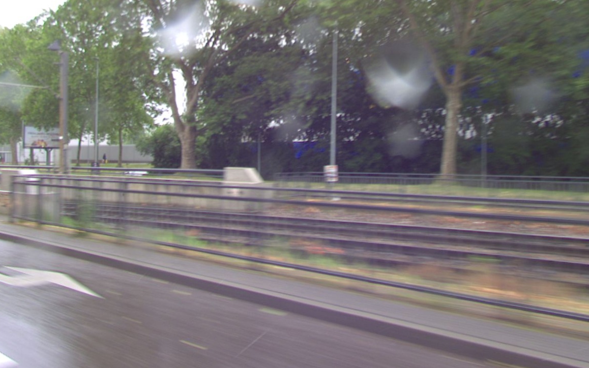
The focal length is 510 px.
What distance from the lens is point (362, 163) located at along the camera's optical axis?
127ft

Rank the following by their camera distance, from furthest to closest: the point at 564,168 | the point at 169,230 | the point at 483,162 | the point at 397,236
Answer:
1. the point at 483,162
2. the point at 564,168
3. the point at 169,230
4. the point at 397,236

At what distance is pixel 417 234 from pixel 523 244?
274 centimetres

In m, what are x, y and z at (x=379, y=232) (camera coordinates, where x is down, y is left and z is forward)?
(1.05, -1.89, 11.57)

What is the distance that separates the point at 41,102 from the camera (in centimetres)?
4229

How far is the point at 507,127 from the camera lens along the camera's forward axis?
108 feet

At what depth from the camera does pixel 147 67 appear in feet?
133

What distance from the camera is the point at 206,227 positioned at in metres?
13.8

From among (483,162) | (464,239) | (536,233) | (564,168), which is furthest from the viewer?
(483,162)

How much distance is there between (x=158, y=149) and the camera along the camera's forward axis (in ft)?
177

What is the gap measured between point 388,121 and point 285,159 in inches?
433

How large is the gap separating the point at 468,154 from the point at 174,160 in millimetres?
29617

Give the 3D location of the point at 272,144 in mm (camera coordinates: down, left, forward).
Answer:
(-3996, 2328, 51991)

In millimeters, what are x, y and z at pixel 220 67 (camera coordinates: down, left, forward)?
(-10146, 6662, 44781)

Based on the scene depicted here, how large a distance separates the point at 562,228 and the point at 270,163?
115ft

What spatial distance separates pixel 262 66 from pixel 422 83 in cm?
1147

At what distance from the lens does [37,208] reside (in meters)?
10.6

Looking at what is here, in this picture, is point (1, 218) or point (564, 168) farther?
point (564, 168)

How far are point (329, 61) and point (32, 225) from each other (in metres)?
25.1

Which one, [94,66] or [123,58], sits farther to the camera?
[94,66]

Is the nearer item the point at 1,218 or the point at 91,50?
the point at 1,218

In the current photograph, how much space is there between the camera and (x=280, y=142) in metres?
48.7

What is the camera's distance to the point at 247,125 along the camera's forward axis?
174 feet
